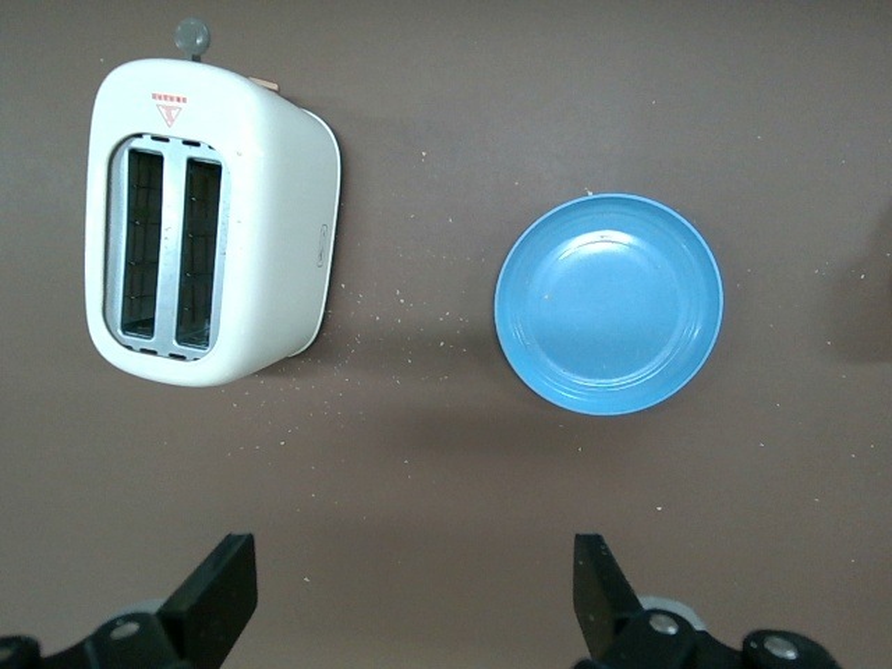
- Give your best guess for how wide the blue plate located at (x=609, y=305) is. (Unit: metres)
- It's about 0.198 metres across.
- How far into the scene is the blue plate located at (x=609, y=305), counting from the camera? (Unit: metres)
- Estimated at 0.496 metres.
